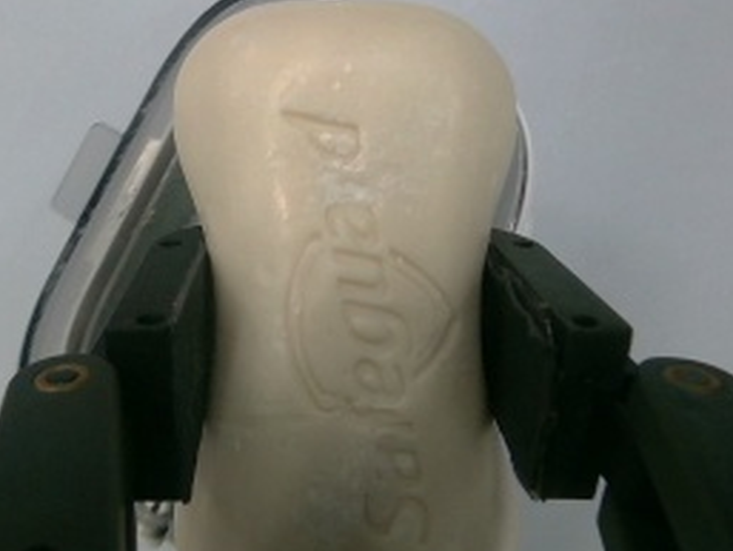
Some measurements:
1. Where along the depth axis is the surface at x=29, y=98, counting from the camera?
190 millimetres or so.
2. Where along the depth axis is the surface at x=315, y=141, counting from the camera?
87 millimetres or so.
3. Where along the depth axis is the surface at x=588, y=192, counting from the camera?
196 millimetres or so.
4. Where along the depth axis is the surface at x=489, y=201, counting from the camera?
96 millimetres or so.
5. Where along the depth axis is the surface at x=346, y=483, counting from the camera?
87 millimetres or so.
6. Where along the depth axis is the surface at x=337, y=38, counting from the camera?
90 millimetres or so.
